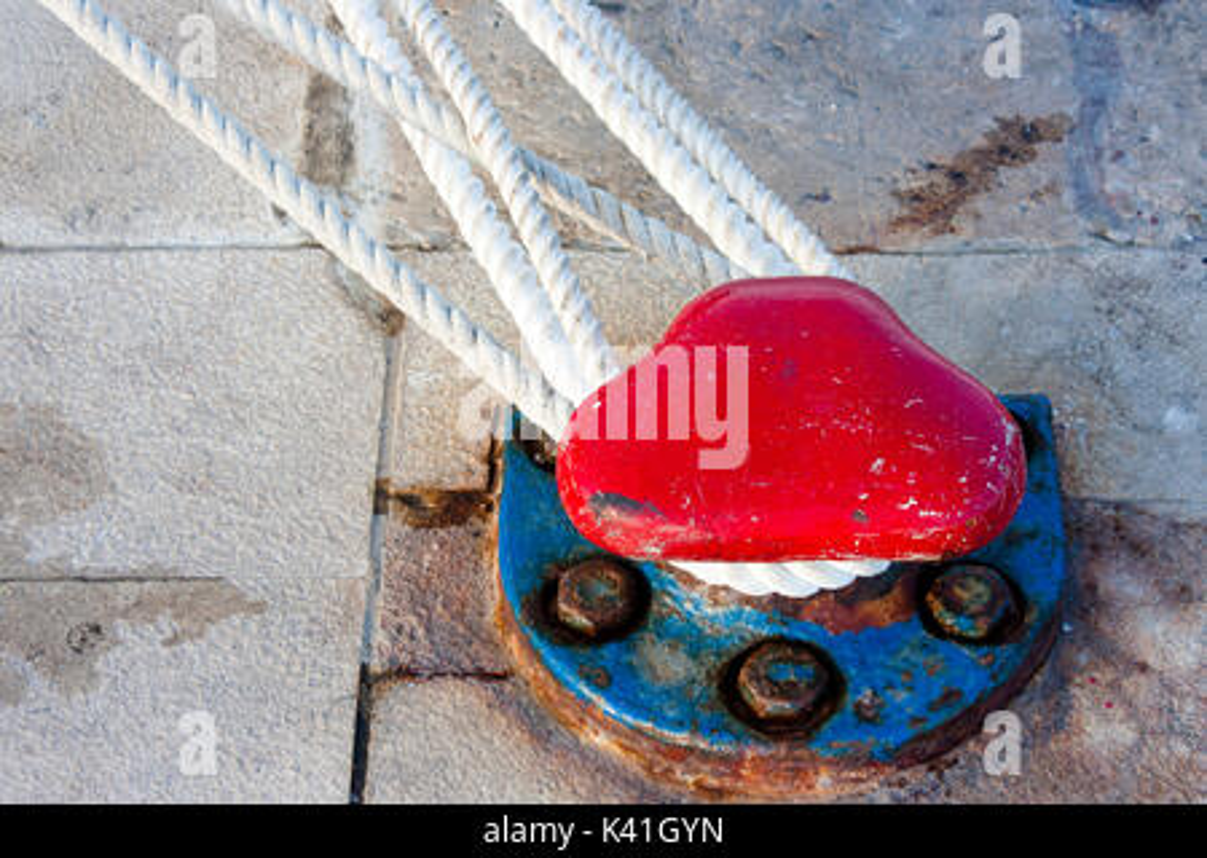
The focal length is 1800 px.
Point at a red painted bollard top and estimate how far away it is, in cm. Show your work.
Position in the image: (789, 435)
Endpoints: (564, 441), (1020, 435)
Span in pixels = sqrt((1020 - 564)^2 + (441 - 435)^2) = 456 px
True span ≈ 29.5 cm
Depth = focal length * true span / span in pixels = 1800 * 29.5 / 456 = 116.4 cm
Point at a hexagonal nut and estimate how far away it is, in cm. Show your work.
Position in the image: (784, 682)
Endpoints: (736, 679), (832, 687)
Span in pixels = sqrt((832 - 736)^2 + (687 - 679)^2) = 96 px
True span ≈ 7.1 cm
Depth = focal length * true span / span in pixels = 1800 * 7.1 / 96 = 133.1 cm
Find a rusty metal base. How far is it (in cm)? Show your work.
Position in the image: (720, 623)
Endpoints: (516, 655), (1052, 639)
Span in pixels = sqrt((1052 - 516)^2 + (655 - 639)^2) = 536 px
True span ≈ 40.2 cm
Depth = focal length * true span / span in pixels = 1800 * 40.2 / 536 = 135.0 cm
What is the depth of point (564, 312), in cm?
133.1
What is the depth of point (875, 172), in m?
1.67
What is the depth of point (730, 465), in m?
1.16
